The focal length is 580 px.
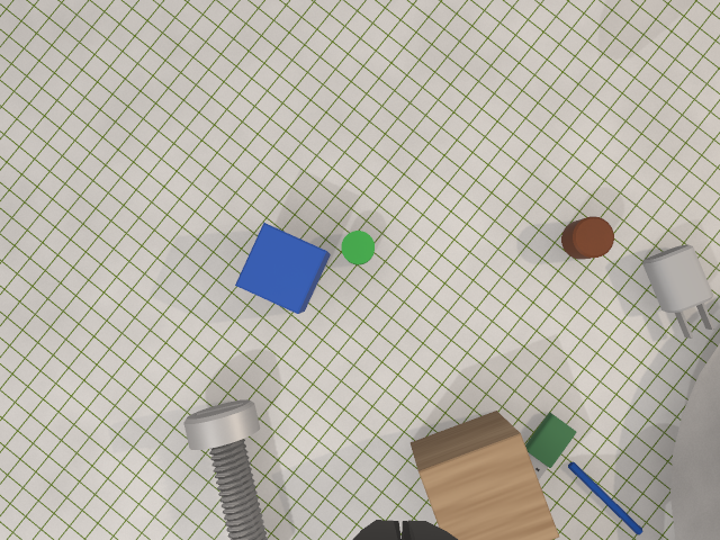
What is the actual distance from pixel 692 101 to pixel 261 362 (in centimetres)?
29.0

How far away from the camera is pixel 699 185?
1.098 feet

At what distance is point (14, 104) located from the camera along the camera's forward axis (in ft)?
1.113

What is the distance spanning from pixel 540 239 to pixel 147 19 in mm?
261

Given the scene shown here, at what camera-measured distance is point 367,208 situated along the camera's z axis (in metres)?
0.336

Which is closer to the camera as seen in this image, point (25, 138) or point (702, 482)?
point (702, 482)

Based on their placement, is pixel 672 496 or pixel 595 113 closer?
pixel 672 496

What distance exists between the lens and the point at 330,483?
332 millimetres

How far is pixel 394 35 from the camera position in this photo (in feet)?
1.110

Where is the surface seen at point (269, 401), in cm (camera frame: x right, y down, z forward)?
(-5.2, 7.5, 33.3)

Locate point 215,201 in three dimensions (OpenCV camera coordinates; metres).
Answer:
(-0.083, -0.039, 0.337)

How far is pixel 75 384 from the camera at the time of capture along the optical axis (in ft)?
1.097

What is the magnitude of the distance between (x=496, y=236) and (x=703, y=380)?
0.134 meters

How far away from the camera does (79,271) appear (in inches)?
13.24

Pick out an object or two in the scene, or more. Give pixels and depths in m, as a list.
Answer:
- charger [680,284]: 0.314 m
- cap [358,248]: 0.322 m
- cylinder [587,237]: 0.314 m
- plug [548,443]: 0.323 m
- bolt [231,462]: 0.306 m
- cube [483,482]: 0.279 m

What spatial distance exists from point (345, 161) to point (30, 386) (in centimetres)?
22.2

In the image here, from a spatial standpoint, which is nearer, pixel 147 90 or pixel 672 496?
pixel 672 496

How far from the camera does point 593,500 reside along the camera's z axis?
1.083 ft
